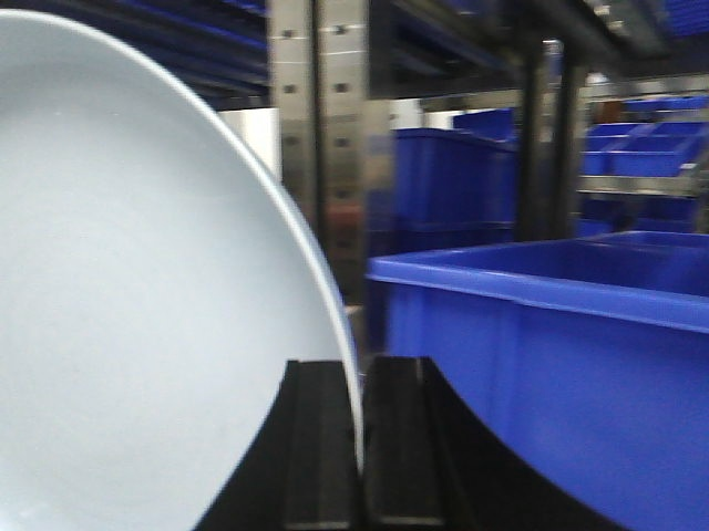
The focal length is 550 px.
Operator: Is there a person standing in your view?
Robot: No, nobody is visible.
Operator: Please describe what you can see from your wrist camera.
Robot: A smooth white curved object fills much of the left side, with dark gripper parts at the bottom. To the right is a large blue bin, and behind it are metal uprights and racks holding more blue containers, somewhat out of focus.
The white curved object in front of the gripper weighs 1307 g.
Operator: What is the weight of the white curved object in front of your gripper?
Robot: 1307 g
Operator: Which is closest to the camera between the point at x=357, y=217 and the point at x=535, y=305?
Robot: the point at x=535, y=305
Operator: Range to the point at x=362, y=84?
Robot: 21 in
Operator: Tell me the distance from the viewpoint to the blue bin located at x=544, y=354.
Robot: 14 in
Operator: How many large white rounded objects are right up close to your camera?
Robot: There is one large white rounded object close to the camera.
